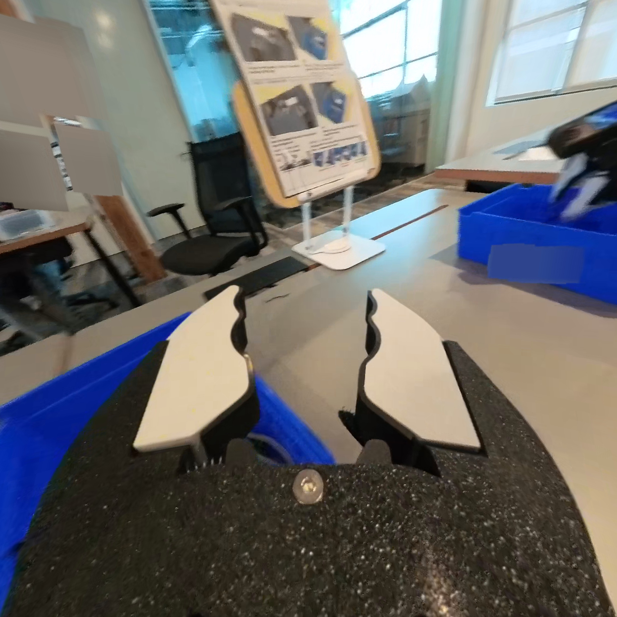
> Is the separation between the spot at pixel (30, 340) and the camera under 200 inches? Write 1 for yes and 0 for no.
1
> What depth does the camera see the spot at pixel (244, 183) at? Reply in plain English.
The spot at pixel (244, 183) sits 60.4 inches from the camera.
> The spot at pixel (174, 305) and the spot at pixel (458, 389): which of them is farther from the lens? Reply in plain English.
Comparing how far the spot at pixel (174, 305) and the spot at pixel (458, 389) are from the camera, the farther is the spot at pixel (174, 305).
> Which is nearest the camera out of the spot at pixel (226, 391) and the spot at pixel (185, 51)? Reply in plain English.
Comparing the spot at pixel (226, 391) with the spot at pixel (185, 51), the nearer to the camera is the spot at pixel (226, 391).
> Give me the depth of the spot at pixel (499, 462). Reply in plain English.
In camera coordinates, the spot at pixel (499, 462) has a depth of 2.2 inches.
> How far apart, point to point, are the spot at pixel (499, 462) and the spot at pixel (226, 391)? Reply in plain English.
The distance separating the spot at pixel (499, 462) and the spot at pixel (226, 391) is roughly 2.6 inches.
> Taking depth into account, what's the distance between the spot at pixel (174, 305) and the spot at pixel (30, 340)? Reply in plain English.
Measured in 3D, the distance from the spot at pixel (174, 305) to the spot at pixel (30, 340) is 85.1 inches.
